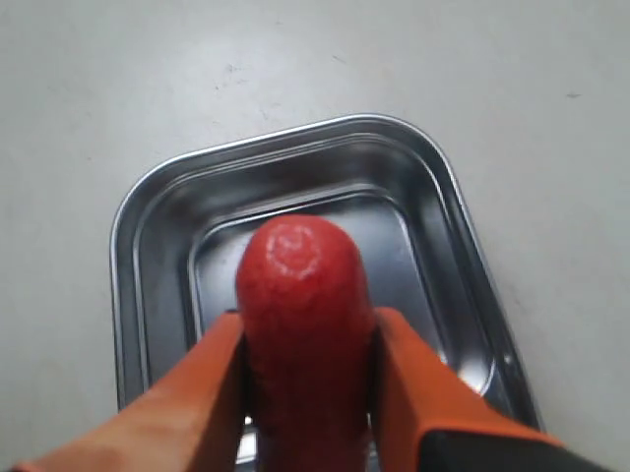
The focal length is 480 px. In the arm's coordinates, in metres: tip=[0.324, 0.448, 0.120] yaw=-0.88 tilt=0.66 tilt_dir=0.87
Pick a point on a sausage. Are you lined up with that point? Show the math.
Sausage: at (300, 295)
Where the gripper would land if lowered straight down: (341, 352)
Gap right in the picture ≈ 0.003 m
Gap up in the picture ≈ 0.007 m
Picture right, in the arm's axes = (cos(yaw), sin(yaw)) = (cos(-0.88), sin(-0.88)) = (0.637, -0.771)
Picture up, in the arm's axes = (-sin(yaw), cos(yaw)) = (0.771, 0.637)
Move = gap right × picture right + gap up × picture up = 0.003 × (0.637, -0.771) + 0.007 × (0.771, 0.637) = (0.007, 0.002) m
Goal = tip + move = (0.324, 0.448) + (0.007, 0.002) = (0.331, 0.450) m
Length of the move = √(0.007² + 0.002²) = 0.007 m
Lined up (within 0.02 m)? 0.007 < 0.02, so yes
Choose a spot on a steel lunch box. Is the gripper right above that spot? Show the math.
Steel lunch box: at (157, 247)
Where the gripper would land if lowered straight down: (341, 352)
Gap right in the picture ≈ -0.084 m
Gap up in the picture ≈ 0.047 m
Picture right, in the arm's axes = (cos(yaw), sin(yaw)) = (cos(-0.88), sin(-0.88)) = (0.637, -0.771)
Picture up, in the arm's axes = (-sin(yaw), cos(yaw)) = (0.771, 0.637)
Move = gap right × picture right + gap up × picture up = -0.084 × (0.637, -0.771) + 0.047 × (0.771, 0.637) = (-0.017, 0.095) m
Goal = tip + move = (0.324, 0.448) + (-0.017, 0.095) = (0.307, 0.543) m
Length of the move = √((-0.017)² + 0.095²) = 0.097 m
Lined up (within 0.02 m)? 0.097 ≥ 0.02, so no
